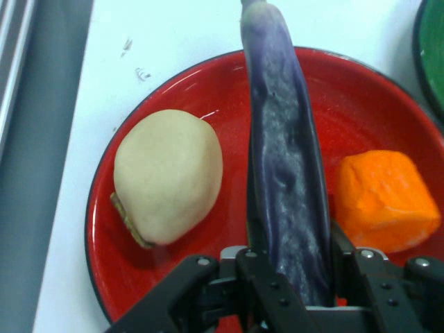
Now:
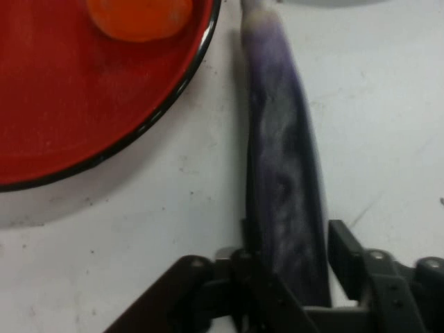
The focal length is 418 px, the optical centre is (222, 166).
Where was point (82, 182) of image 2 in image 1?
out of view
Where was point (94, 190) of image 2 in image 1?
out of view
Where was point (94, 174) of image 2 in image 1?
out of view
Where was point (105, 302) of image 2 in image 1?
out of view
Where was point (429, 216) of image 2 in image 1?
out of view
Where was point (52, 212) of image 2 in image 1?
out of view
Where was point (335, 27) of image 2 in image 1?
out of view
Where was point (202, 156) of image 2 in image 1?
out of view
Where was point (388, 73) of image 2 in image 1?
out of view
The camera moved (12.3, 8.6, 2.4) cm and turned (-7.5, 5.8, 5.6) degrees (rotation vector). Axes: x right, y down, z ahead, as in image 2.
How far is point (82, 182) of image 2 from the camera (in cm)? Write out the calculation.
Match in image 1: out of view, so can't triangulate
Depth by eye: about 25.1 cm
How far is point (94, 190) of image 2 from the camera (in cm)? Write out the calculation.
Match in image 1: out of view, so can't triangulate
Depth by eye: about 24.9 cm
